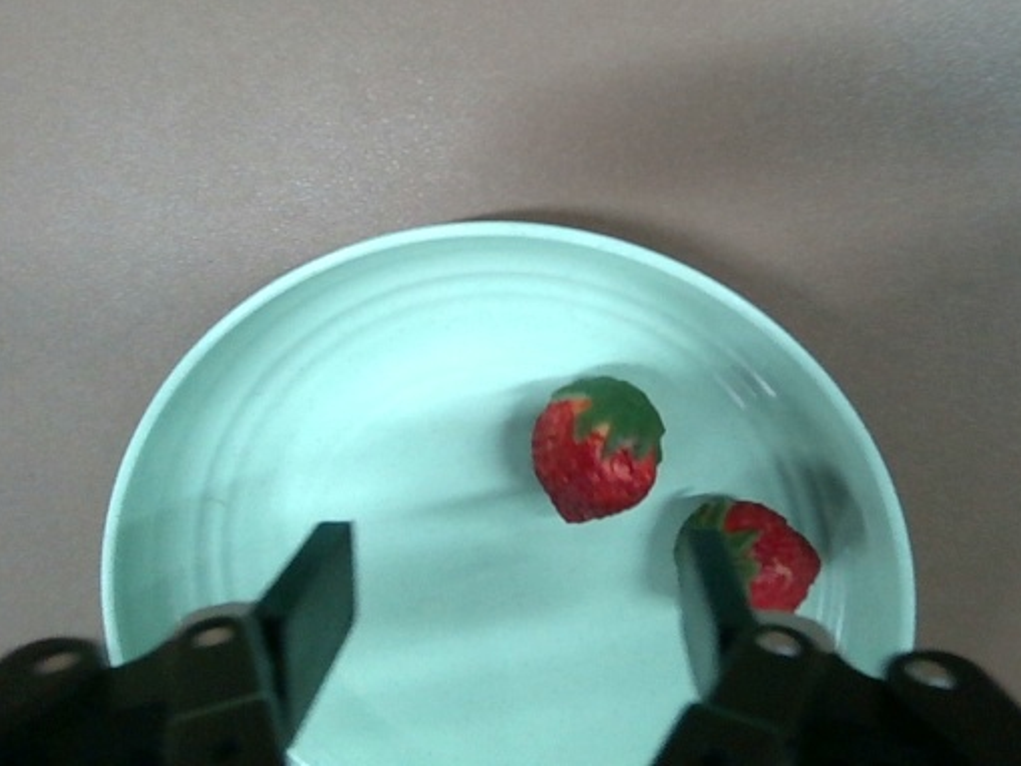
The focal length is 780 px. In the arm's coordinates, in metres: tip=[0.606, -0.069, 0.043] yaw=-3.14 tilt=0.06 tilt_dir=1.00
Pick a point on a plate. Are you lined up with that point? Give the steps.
Plate: at (321, 408)
Spot straight below the gripper: (532, 507)
Gap right in the image ~ -0.054 m
Gap up in the image ~ 0.028 m
Image right, in the arm's axes = (cos(yaw), sin(yaw)) = (cos(-3.14), sin(-3.14)) = (-1.000, -0.002)
Image up, in the arm's axes = (-sin(yaw), cos(yaw)) = (0.002, -1.000)
Move = gap right * image right + gap up * image up = -0.054 * (-1.000, -0.002) + 0.028 * (0.002, -1.000) = (0.054, -0.028) m
Goal = tip + move = (0.606, -0.069) + (0.054, -0.028) = (0.660, -0.097) m
Length of the move = sqrt(0.054**2 + (-0.028)**2) = 0.061 m
Lined up (within 0.02 m)? 0.061 >= 0.02, so no
